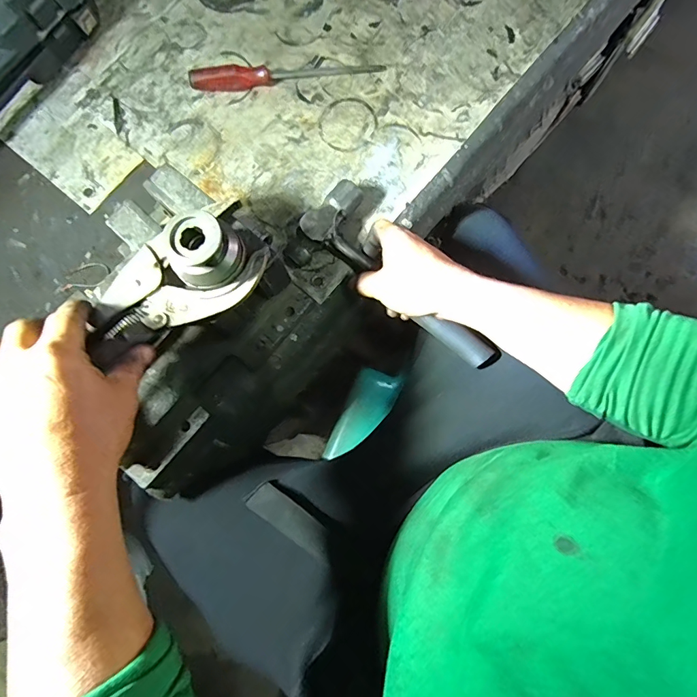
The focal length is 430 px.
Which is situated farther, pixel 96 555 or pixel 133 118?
pixel 133 118

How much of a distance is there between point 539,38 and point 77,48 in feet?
1.860

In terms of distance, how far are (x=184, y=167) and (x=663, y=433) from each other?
0.545 meters

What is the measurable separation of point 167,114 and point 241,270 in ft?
0.948

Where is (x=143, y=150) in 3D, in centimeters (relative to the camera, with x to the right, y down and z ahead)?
(-24.1, -23.3, 50.4)

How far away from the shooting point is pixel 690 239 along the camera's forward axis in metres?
1.053

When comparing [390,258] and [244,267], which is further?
[390,258]

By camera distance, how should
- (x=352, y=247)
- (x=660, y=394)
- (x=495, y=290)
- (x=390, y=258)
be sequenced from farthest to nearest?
(x=352, y=247) > (x=390, y=258) > (x=495, y=290) > (x=660, y=394)

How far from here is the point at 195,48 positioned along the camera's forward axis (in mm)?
528

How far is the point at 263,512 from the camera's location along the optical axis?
439mm

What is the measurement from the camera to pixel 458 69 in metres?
0.519

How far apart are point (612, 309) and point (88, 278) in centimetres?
52.4

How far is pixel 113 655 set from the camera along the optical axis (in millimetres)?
232

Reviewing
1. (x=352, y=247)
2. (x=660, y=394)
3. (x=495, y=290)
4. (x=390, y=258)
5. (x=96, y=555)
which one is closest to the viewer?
(x=96, y=555)

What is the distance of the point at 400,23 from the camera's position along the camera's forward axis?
53.2 centimetres

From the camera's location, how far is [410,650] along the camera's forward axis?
0.857 ft

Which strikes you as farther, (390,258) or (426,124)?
(426,124)

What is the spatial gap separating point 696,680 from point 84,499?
306 millimetres

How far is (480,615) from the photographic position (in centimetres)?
24.1

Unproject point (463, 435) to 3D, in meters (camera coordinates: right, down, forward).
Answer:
(0.118, 0.090, 0.441)

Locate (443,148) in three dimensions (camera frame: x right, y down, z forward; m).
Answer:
(0.111, -0.233, 0.500)

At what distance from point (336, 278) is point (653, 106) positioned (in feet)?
3.685

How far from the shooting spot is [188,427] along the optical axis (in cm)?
43.4
